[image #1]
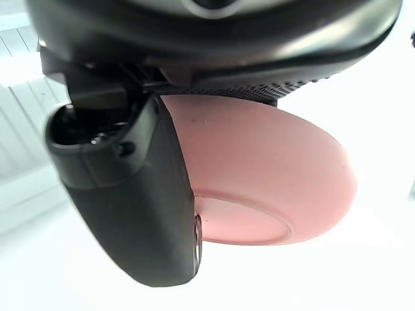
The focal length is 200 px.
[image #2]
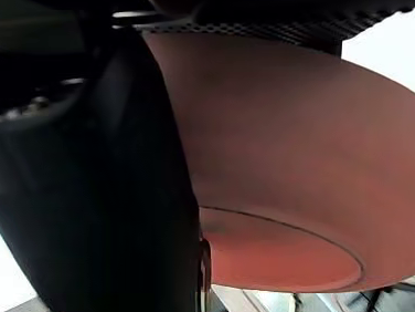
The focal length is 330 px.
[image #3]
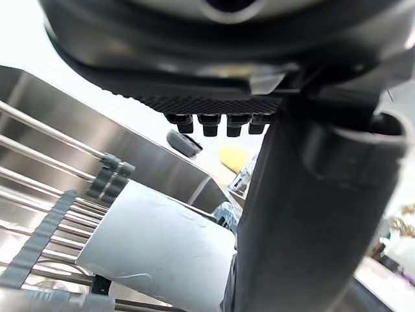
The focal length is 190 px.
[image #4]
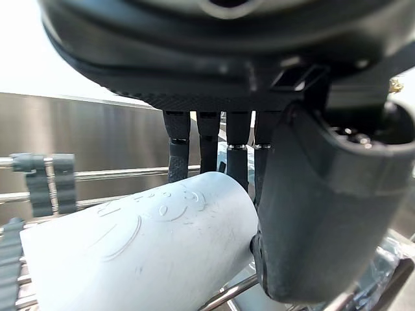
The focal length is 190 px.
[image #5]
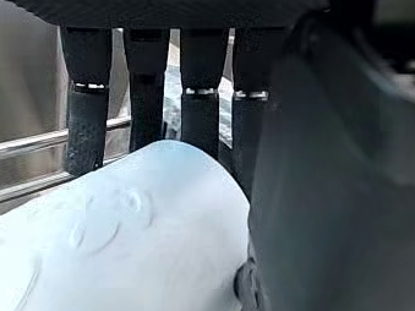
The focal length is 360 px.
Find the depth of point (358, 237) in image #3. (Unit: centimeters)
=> 5 cm.
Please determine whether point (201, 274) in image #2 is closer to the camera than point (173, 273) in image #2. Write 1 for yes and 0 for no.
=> 0
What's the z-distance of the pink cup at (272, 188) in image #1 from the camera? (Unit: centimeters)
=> 9 cm.
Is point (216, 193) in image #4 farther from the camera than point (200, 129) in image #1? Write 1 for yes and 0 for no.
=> 1
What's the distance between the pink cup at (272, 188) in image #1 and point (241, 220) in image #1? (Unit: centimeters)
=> 6 cm.
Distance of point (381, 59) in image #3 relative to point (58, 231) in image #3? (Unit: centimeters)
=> 20 cm.
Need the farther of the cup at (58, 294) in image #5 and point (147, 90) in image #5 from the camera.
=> Point (147, 90) in image #5.
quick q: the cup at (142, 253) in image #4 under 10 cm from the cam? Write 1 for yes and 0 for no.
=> 1
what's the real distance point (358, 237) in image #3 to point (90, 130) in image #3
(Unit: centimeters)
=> 40 cm.
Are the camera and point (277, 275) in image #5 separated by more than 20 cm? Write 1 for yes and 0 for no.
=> 0
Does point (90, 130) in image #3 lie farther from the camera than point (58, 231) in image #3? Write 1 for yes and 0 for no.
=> 1
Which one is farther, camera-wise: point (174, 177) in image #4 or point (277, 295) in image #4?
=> Point (174, 177) in image #4.
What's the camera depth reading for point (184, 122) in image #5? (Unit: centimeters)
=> 15 cm.
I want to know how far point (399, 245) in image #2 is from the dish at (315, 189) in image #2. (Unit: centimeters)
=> 4 cm.
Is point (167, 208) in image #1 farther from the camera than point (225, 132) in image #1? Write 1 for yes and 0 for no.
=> 0
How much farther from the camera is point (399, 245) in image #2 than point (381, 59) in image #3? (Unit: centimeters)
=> 6 cm.
